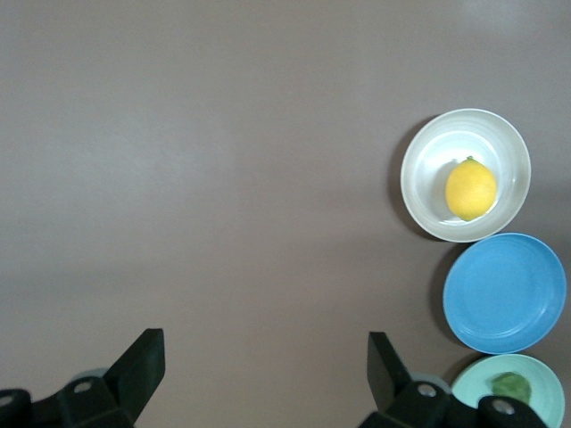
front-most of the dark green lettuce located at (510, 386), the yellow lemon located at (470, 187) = The yellow lemon.
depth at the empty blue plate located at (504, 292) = 55.3 cm.
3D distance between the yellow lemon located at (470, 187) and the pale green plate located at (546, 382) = 37.4 cm.
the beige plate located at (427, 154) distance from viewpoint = 52.1 cm.
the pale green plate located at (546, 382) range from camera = 56.9 cm.
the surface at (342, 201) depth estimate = 53.0 cm.
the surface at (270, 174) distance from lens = 52.0 cm.
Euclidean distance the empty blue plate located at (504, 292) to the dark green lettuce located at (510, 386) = 15.6 cm.
